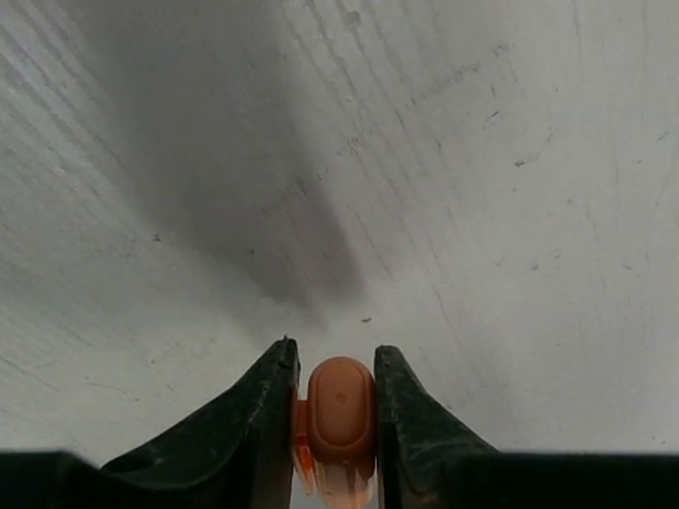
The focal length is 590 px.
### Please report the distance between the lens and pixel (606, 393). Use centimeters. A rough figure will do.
25cm

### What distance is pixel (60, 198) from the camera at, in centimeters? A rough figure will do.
12cm

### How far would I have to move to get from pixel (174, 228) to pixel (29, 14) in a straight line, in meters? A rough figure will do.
0.05m

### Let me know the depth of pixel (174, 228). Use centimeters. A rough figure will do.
13cm

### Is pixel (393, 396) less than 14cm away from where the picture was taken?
yes

